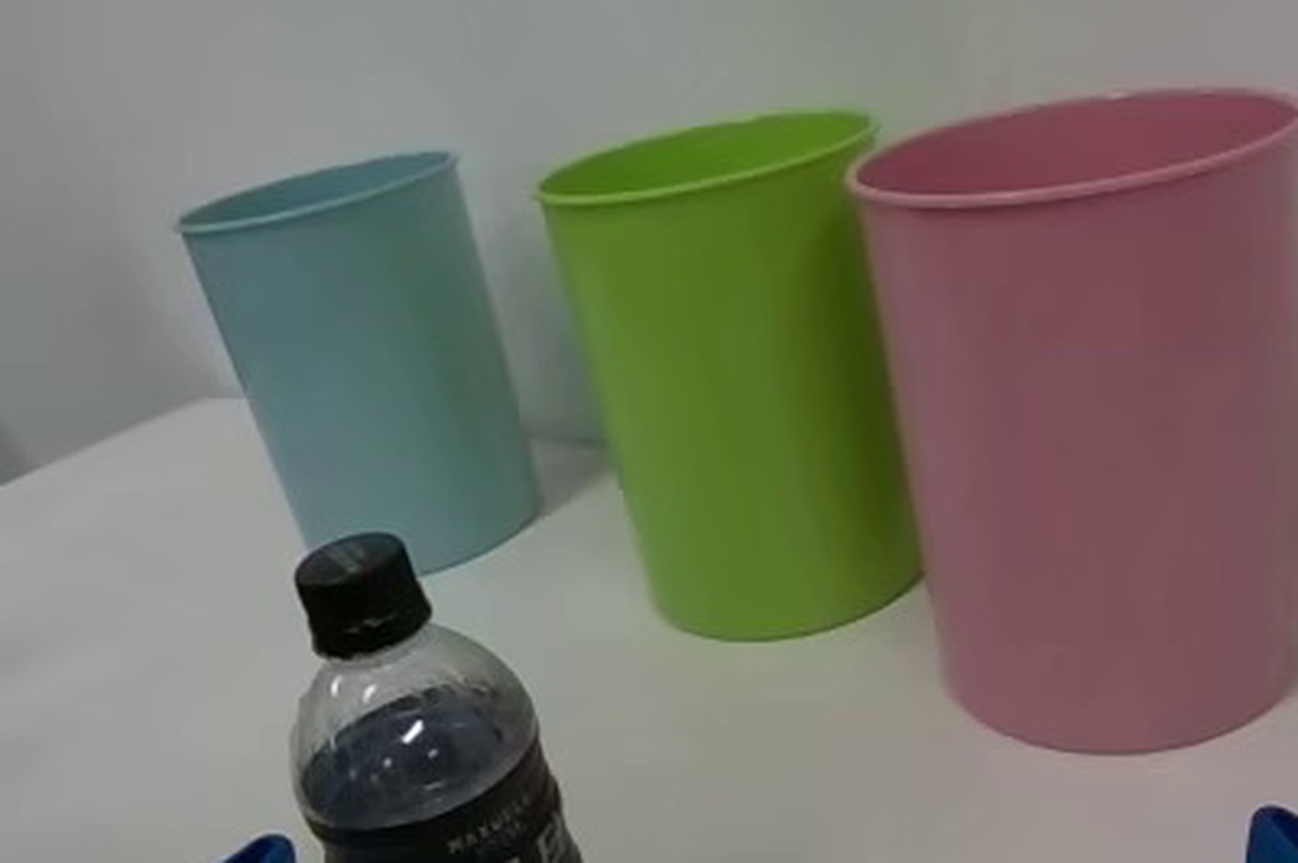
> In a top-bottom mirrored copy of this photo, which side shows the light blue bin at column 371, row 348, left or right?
Left
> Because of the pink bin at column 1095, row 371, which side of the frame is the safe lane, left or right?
Left
